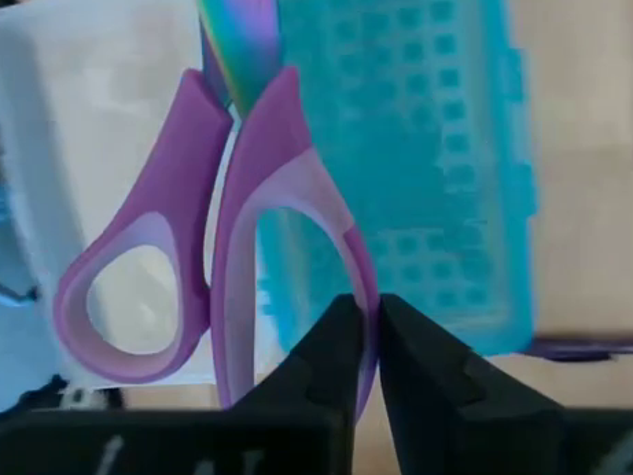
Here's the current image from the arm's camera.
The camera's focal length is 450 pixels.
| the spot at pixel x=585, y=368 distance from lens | 241 mm |
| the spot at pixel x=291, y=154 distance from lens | 85 mm |
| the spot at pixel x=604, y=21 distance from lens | 209 mm |
